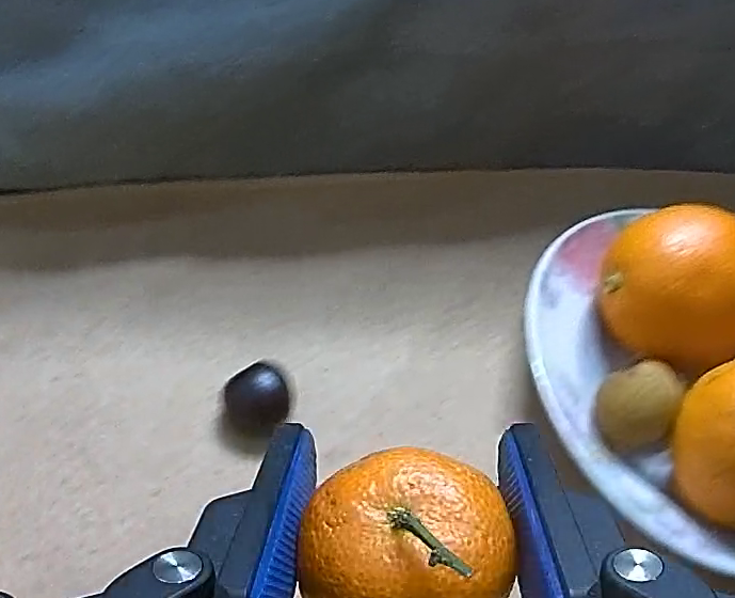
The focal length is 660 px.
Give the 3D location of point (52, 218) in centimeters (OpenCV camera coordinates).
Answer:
(-13.1, -3.2, 24.9)

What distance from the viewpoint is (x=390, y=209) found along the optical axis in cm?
28.3

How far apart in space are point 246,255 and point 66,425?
0.100 meters

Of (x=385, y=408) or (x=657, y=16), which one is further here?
(x=657, y=16)

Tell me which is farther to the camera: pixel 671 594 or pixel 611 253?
pixel 611 253

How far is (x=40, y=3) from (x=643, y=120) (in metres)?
0.276

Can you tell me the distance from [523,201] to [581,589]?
243 millimetres

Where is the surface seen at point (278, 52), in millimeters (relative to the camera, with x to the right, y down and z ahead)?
(-32, -86, 219)

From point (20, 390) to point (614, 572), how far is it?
198 mm

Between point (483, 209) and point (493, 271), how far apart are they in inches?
1.31

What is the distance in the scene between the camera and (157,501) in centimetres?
18.8

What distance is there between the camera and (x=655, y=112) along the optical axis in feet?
0.980

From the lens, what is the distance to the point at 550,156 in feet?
0.989

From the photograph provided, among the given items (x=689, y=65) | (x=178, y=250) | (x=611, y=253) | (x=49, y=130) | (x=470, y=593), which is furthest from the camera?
(x=689, y=65)

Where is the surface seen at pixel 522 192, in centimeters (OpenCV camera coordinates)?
(7.2, -5.0, 29.9)

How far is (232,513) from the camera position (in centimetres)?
9.6

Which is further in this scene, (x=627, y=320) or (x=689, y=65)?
(x=689, y=65)

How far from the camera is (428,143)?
0.270 metres

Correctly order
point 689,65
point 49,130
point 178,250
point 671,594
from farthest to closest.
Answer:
1. point 689,65
2. point 178,250
3. point 49,130
4. point 671,594

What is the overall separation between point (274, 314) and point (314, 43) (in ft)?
0.328

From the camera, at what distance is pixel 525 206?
0.297 meters

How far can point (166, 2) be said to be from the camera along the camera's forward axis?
202mm

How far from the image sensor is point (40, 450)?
191 millimetres
